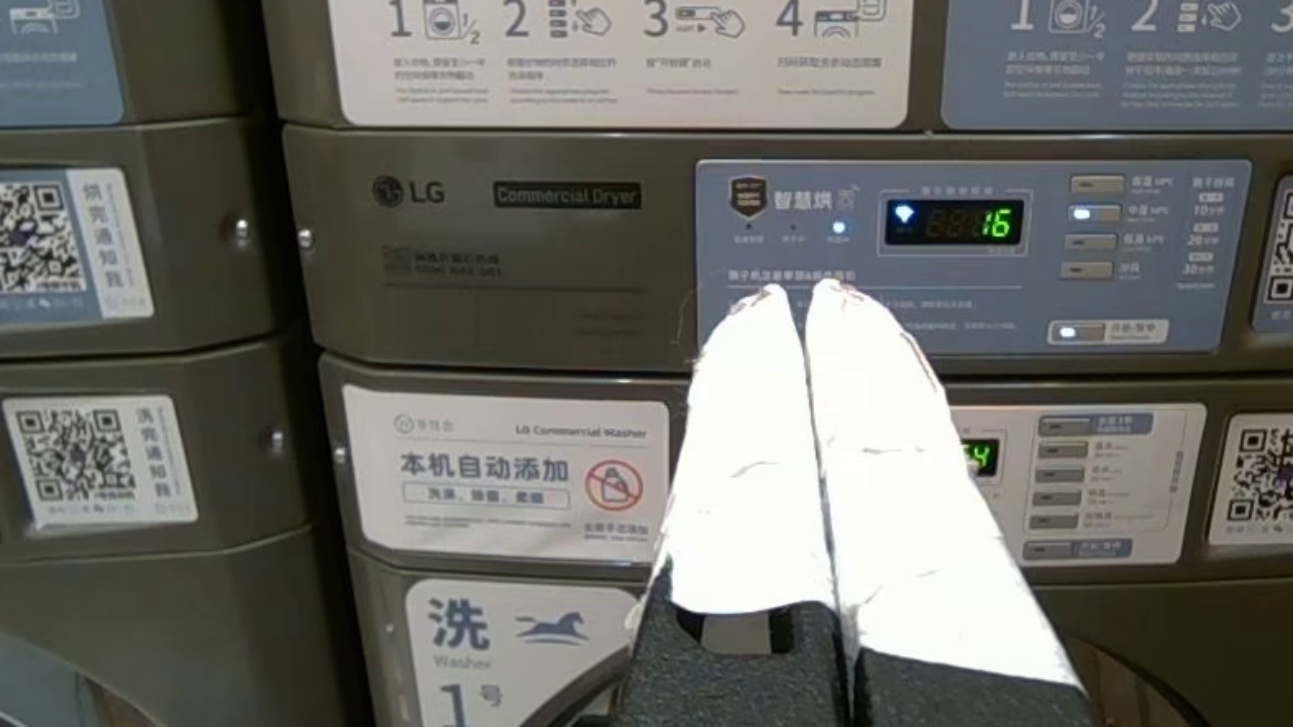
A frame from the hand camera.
Query: Give me the width of the QR label at pixel column 99, row 443, please.
Result: approximately 9.8 cm
